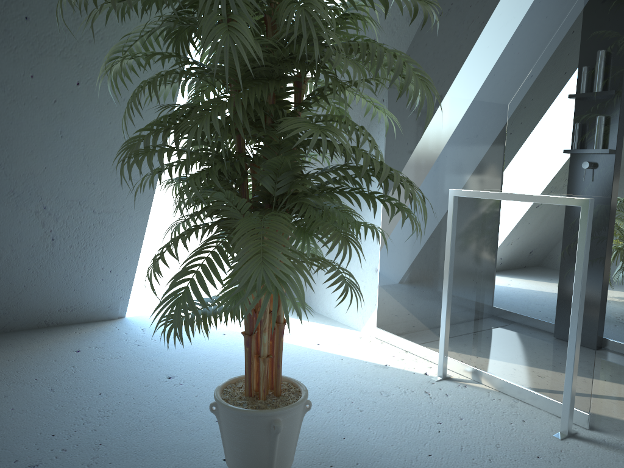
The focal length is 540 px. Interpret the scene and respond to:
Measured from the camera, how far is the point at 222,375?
242 centimetres

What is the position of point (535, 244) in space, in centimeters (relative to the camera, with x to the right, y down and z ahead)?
(90, 4, 216)

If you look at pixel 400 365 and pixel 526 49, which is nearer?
pixel 526 49

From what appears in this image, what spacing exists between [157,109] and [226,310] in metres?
1.20

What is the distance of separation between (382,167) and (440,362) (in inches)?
55.1

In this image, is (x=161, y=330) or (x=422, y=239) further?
(x=161, y=330)

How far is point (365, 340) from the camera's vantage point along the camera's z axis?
2.96 m

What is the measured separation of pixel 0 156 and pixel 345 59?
5.46 ft

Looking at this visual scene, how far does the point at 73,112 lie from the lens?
7.20 ft

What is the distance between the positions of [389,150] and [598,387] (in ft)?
4.90

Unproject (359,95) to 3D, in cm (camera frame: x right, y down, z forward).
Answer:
(15, -45, 176)

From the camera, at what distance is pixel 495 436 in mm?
1944

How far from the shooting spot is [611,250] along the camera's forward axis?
290 cm

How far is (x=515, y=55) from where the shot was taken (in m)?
2.20

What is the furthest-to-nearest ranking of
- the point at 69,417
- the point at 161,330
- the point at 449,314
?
the point at 161,330 → the point at 449,314 → the point at 69,417

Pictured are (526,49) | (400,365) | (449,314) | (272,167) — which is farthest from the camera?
(400,365)

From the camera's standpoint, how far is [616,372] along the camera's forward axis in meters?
2.62

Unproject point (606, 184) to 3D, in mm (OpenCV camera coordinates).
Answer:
(1045, -174, 1920)

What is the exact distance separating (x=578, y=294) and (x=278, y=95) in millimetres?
1247

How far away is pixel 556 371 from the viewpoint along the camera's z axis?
211 centimetres

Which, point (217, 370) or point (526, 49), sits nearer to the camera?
point (526, 49)

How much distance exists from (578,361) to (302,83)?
140 centimetres

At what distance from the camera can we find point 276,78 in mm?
1602
